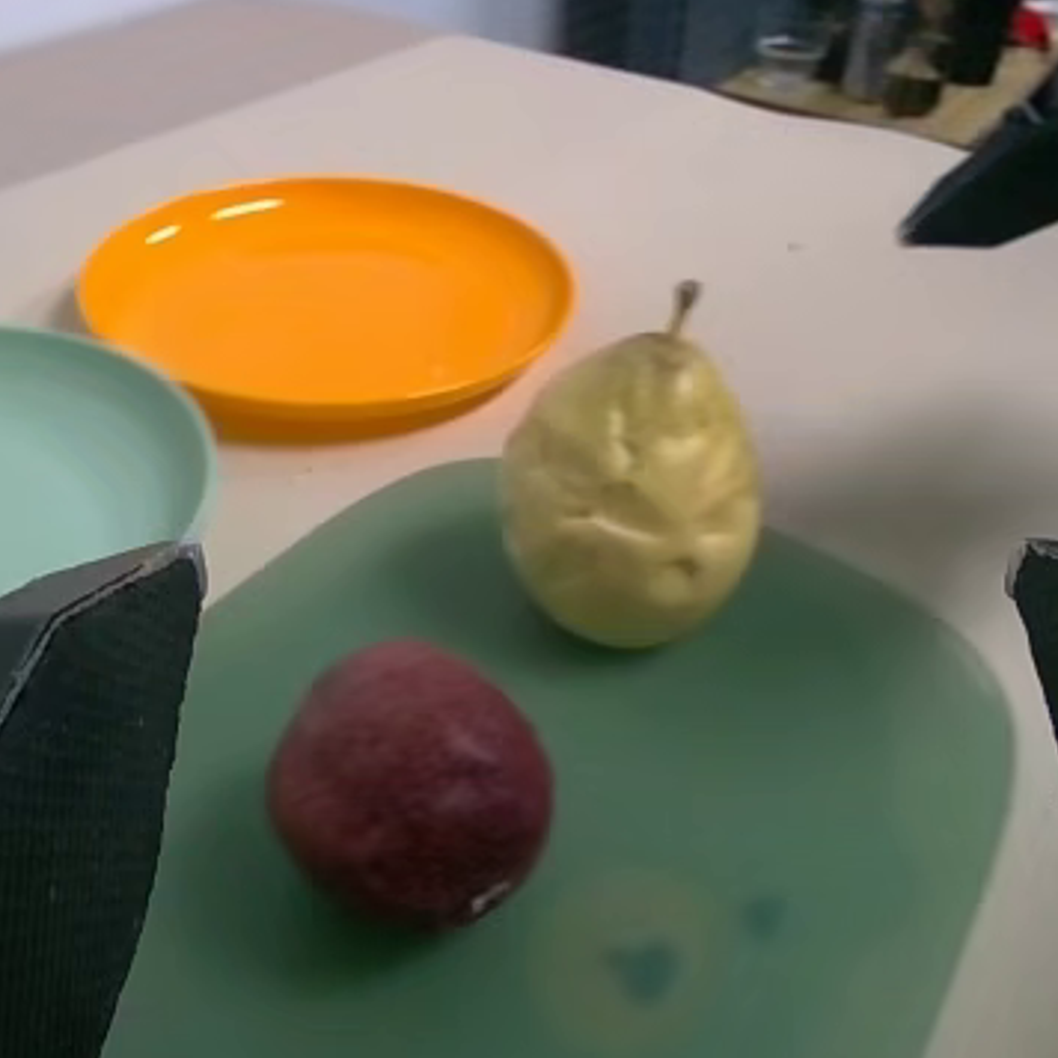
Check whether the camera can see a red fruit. Yes.
